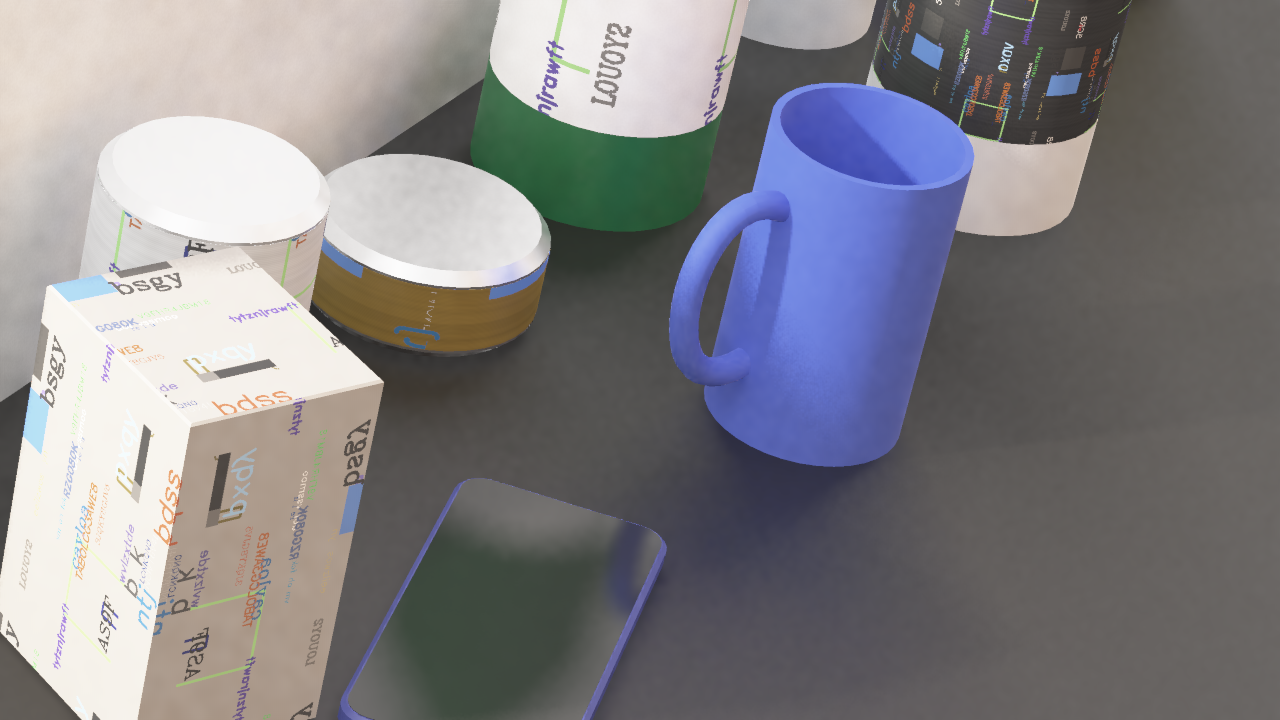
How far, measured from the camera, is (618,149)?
69.69 inches

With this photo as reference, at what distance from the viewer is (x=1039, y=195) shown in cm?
184.1

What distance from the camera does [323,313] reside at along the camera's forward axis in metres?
1.696

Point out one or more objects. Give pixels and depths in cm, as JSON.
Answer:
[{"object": "box", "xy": [185, 494], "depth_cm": 141.2}]

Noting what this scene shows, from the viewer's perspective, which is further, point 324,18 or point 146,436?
point 324,18

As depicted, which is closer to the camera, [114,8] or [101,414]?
[101,414]

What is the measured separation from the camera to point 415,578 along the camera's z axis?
156.2cm

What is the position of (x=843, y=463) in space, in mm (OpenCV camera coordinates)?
(70, 35, 1684)

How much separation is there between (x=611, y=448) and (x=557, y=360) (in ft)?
0.177

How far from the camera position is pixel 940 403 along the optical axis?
173.3cm

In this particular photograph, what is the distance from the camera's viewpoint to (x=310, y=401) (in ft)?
4.669

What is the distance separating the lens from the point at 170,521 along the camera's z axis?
141.6 cm

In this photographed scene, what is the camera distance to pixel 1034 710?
158.4cm

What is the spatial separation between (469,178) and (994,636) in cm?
26.1

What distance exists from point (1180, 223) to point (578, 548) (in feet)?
1.251

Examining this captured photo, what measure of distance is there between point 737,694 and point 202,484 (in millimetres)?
224

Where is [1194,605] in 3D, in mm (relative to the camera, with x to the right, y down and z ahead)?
(186, 83, 1655)

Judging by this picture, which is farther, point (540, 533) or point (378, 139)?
point (378, 139)
